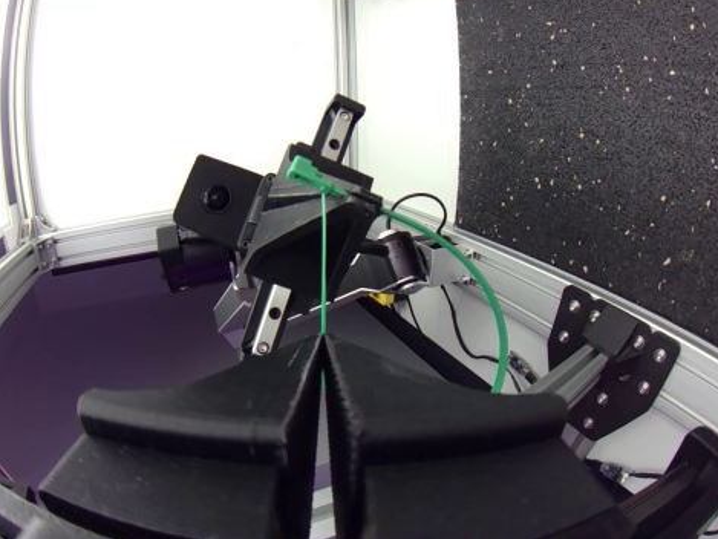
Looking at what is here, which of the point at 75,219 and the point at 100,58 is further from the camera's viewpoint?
the point at 75,219

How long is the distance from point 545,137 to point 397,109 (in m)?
0.341

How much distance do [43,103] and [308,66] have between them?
61.3 cm

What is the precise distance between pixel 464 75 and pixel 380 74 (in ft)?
0.850

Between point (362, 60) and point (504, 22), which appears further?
point (362, 60)

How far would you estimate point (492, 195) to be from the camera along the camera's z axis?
45.0 cm

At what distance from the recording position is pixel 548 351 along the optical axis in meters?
0.364

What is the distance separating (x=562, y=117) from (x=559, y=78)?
0.149ft

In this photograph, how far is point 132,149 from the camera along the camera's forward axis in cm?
58.0

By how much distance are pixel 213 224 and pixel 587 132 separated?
1.220ft

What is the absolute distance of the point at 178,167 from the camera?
2.102ft

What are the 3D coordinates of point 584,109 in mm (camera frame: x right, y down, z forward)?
(250, -167, 291)

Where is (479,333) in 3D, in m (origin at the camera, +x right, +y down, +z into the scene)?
(0.196, 0.103, 0.533)

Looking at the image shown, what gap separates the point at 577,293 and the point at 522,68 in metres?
0.273

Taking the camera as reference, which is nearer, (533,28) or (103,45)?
(533,28)

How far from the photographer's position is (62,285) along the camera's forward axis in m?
2.269

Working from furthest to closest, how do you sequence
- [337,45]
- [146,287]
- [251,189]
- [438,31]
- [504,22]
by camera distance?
[146,287], [337,45], [438,31], [504,22], [251,189]

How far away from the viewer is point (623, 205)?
280mm

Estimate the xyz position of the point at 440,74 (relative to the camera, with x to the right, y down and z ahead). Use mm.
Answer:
(137, -310, 487)

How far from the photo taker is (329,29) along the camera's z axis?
2.221 feet

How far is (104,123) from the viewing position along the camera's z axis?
1.735ft

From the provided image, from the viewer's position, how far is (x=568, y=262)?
1.176 ft

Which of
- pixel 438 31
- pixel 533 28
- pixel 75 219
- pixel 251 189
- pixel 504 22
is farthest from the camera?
pixel 75 219
